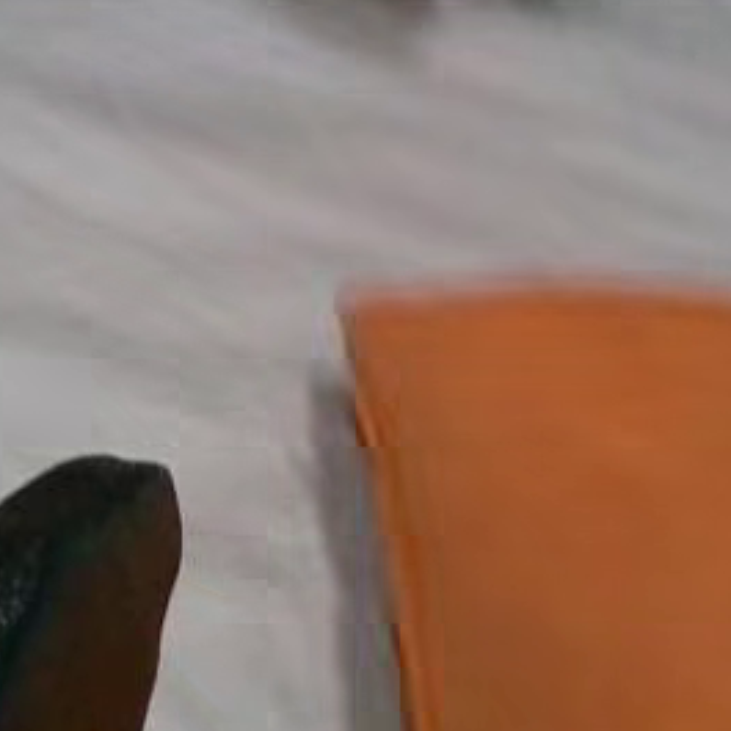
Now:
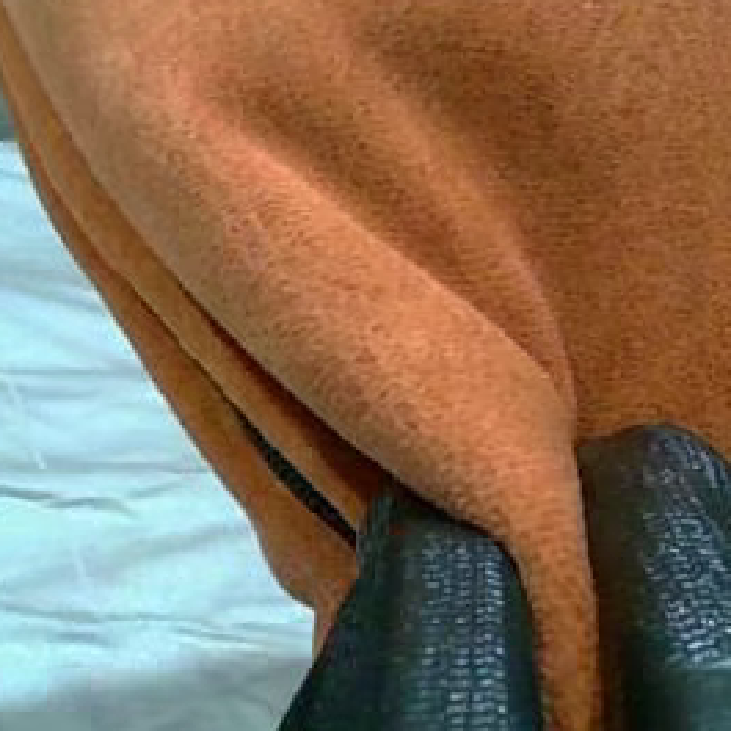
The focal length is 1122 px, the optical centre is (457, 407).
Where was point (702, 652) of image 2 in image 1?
moved
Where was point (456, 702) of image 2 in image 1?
moved
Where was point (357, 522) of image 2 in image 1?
on the gripper
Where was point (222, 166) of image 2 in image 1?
out of view
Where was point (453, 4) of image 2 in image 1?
out of view
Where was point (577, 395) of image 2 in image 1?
out of view
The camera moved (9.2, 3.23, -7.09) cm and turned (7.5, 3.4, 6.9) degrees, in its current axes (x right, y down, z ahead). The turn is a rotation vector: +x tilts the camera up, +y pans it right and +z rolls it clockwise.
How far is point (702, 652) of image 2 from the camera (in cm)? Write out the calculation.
In image 1: it moved, so can't triangulate
Estimated depth ≈ 6.3 cm
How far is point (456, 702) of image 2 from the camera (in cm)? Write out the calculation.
In image 1: it moved, so can't triangulate
Estimated depth ≈ 5.9 cm
